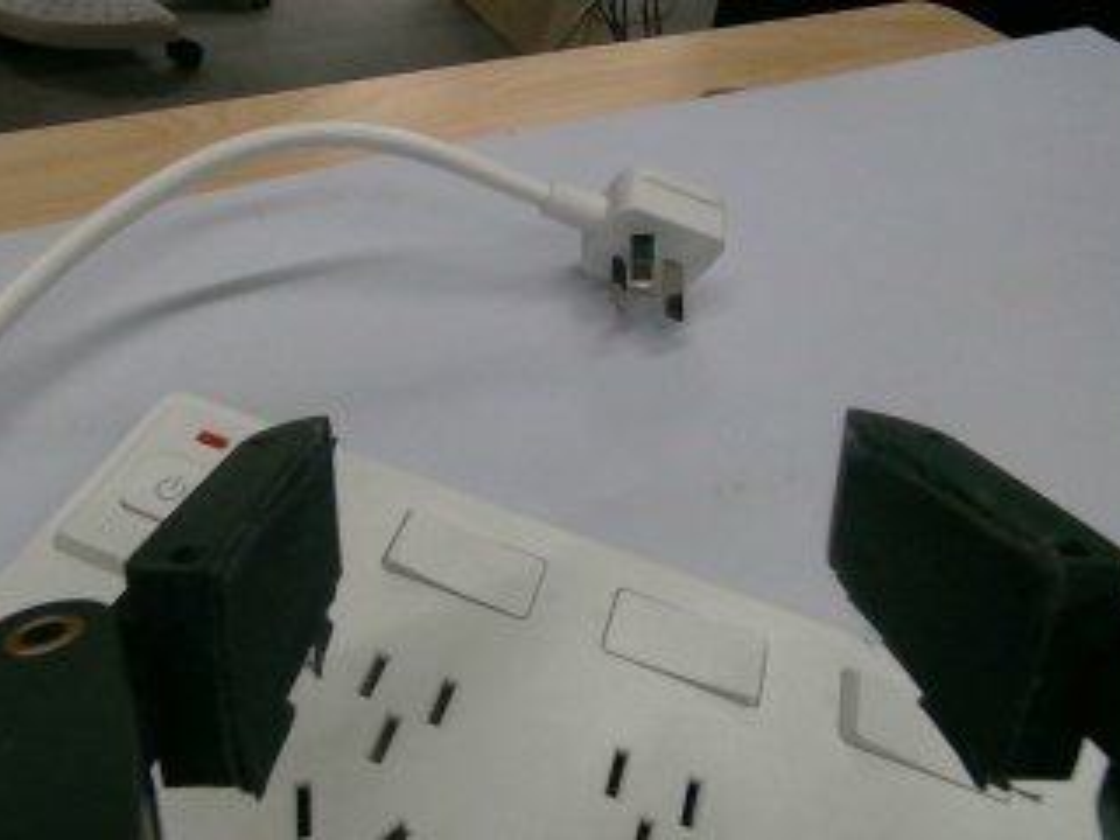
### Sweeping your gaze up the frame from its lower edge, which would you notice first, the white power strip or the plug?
the white power strip

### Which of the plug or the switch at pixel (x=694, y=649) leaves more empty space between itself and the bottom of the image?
the plug

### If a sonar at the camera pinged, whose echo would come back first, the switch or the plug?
the switch

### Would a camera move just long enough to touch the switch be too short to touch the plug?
yes

